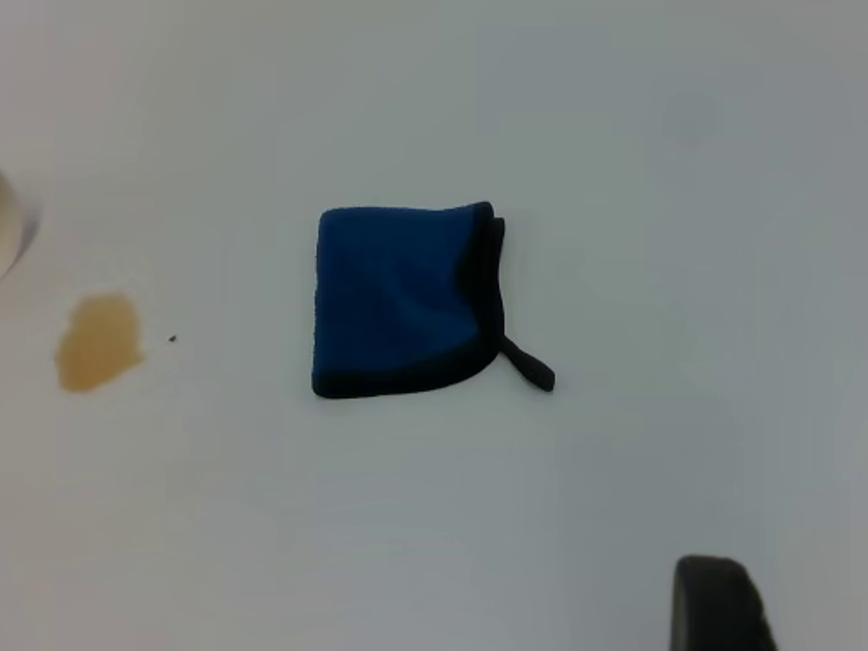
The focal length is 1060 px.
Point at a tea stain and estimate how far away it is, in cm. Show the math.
Pixel: (100, 348)
Opposite edges: (57, 348), (138, 336)
Size in the image = sqrt((138 - 57)^2 + (348 - 336)^2) = 82 px
Real size ≈ 4.6 cm
Distance from the camera = focal length * real size / size in the image = 1060 * 4.6 / 82 = 59.5 cm
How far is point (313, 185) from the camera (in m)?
0.66
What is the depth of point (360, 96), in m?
0.71
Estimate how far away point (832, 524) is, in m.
0.51
